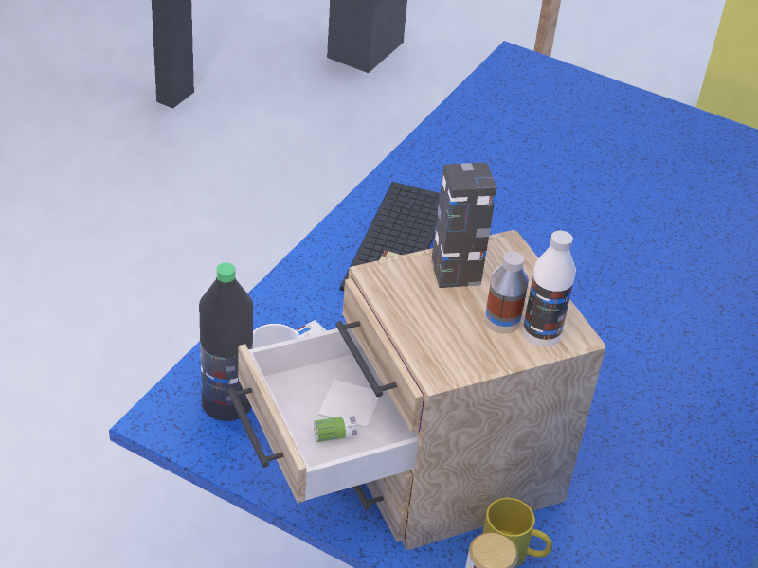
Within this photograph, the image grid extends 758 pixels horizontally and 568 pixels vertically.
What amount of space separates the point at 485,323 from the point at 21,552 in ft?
5.088

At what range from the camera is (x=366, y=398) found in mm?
2040

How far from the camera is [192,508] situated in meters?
3.126

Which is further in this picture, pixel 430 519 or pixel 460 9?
pixel 460 9

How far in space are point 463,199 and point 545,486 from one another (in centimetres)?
52.2

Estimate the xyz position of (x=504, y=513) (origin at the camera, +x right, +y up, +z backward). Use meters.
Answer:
(0.200, -0.366, -2.068)

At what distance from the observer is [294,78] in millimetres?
4567

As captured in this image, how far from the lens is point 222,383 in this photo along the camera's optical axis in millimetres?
2175

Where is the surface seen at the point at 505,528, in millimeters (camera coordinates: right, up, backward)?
(204, -395, -2093)

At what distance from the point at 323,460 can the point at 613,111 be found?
4.715 ft

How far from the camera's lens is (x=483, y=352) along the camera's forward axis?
6.221 ft

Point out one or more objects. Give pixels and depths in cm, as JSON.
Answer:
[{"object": "box", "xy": [463, 224], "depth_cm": 191.7}, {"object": "battery", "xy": [334, 428], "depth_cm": 195.5}]

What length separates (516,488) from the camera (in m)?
2.072

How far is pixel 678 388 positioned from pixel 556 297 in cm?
62.6

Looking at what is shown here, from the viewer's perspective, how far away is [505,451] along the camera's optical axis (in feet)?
6.527

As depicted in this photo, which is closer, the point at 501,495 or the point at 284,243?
the point at 501,495

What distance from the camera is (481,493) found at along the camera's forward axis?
2.040 metres

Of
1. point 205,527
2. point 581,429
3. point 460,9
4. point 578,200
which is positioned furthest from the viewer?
point 460,9
